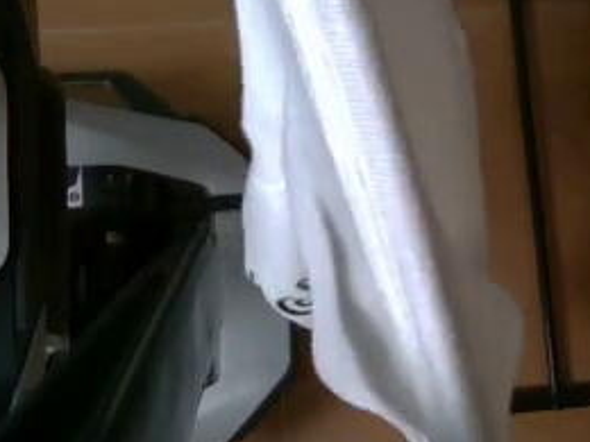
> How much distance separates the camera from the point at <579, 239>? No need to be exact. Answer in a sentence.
From where the picture was taken, the point at <579, 239> is about 1.16 m away.
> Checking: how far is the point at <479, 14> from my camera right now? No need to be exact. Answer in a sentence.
The z-distance from the camera to the point at <479, 14> is 1.23 m.
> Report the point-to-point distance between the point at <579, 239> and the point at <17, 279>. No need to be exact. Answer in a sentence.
The Euclidean distance from the point at <579, 239> to the point at <17, 279> measures 0.98 m.
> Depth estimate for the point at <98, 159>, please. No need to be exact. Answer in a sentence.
The camera sees the point at <98, 159> at a depth of 0.98 m.
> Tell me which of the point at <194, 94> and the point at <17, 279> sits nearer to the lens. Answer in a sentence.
Comparing how far the point at <194, 94> and the point at <17, 279> are from the camera, the nearer is the point at <17, 279>.
